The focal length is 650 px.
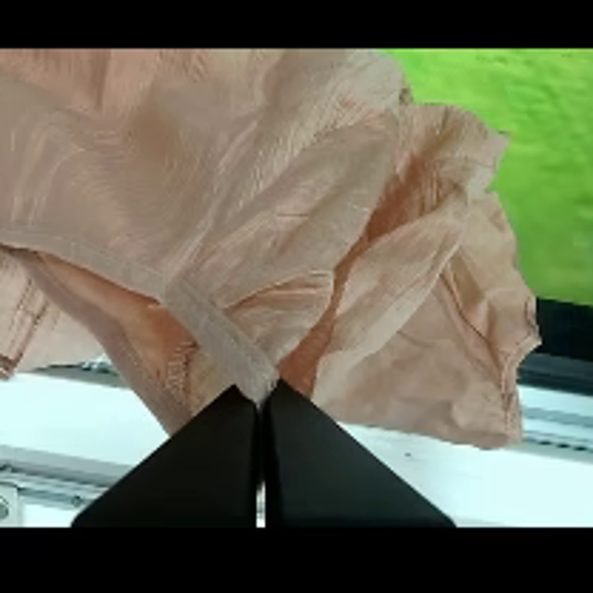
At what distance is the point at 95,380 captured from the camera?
431 millimetres

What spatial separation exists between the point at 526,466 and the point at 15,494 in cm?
35.8

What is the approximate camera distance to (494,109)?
372 mm

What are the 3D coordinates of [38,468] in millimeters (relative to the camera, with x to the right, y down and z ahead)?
(-185, 124, 456)

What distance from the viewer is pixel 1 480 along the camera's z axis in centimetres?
46.0

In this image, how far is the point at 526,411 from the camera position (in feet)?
1.393

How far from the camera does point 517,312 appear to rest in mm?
380

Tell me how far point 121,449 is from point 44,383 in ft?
0.229

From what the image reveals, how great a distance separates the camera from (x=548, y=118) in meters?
0.372

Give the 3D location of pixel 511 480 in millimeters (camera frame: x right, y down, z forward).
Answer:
(144, 123, 442)

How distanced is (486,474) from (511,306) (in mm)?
129

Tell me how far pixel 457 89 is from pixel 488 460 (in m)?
0.236

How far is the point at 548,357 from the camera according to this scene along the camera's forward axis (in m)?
0.413

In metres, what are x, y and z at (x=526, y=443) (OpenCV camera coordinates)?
(0.150, 0.096, 0.435)

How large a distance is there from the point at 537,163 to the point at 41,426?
361mm

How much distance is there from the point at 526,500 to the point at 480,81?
0.272 metres

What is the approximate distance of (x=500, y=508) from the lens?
1.474 ft

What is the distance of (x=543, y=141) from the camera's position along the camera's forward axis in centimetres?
37.7
